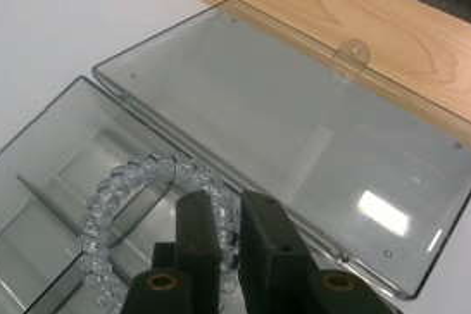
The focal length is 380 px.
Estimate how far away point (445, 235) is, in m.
0.185
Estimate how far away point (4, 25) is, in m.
0.273
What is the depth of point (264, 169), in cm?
20.9
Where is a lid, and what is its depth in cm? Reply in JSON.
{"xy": [309, 131], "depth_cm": 21.4}
